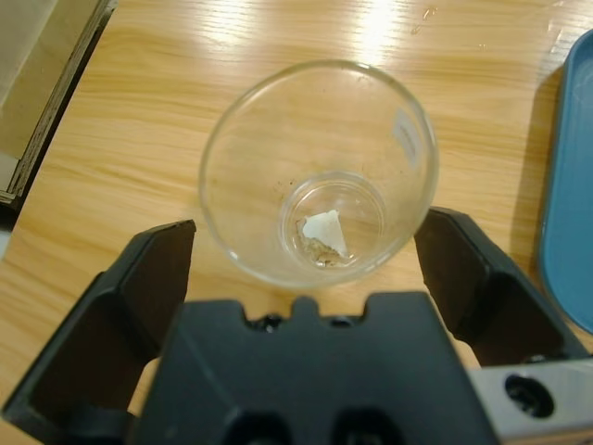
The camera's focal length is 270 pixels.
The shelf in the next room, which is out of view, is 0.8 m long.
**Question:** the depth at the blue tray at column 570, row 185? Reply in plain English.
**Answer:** Somewhere near 5.4 inches.

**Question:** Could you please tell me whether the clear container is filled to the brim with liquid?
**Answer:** No, the clear container is not filled to the brim with liquid.

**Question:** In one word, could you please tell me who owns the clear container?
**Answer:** Unknown

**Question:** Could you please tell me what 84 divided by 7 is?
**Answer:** 84 divided by 7 is 12.

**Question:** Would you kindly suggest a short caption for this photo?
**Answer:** Gripper around a clear glass container

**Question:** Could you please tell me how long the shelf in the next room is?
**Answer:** The shelf in the next room is 0.8 m long.

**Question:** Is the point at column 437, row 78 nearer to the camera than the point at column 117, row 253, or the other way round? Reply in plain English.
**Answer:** Pretty sure it's the point at column 437, row 78.

